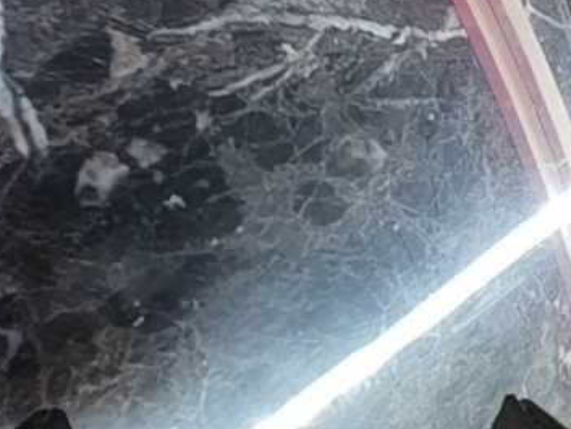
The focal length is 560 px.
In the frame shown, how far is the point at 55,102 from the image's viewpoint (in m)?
0.141

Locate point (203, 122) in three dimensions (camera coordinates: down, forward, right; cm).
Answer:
(-2.7, 16.1, -2.4)

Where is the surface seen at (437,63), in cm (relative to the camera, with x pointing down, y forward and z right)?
(-5.8, 20.8, 6.0)

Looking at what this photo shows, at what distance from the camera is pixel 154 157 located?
0.153m

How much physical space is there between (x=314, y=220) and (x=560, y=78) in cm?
16.4

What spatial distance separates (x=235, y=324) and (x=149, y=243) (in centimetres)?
3.5

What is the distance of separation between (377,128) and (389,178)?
18mm

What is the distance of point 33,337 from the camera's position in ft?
0.442

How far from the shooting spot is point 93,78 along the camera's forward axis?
0.479ft

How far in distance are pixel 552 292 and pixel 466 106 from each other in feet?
0.313

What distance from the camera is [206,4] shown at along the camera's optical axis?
16.3cm

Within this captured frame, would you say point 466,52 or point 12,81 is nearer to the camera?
point 12,81

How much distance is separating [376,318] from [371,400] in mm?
29

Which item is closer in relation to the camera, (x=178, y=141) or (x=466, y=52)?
(x=178, y=141)

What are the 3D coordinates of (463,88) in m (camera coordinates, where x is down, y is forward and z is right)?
(-0.050, 0.214, 0.073)

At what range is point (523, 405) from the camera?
0.091 m

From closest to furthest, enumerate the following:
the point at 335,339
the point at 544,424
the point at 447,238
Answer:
the point at 544,424, the point at 335,339, the point at 447,238

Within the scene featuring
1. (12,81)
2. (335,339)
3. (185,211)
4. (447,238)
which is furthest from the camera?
(447,238)

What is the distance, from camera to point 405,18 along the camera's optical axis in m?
0.202

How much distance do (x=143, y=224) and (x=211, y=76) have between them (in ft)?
0.160

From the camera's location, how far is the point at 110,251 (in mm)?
146

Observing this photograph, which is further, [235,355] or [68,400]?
[235,355]

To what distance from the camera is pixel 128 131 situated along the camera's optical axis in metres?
0.150
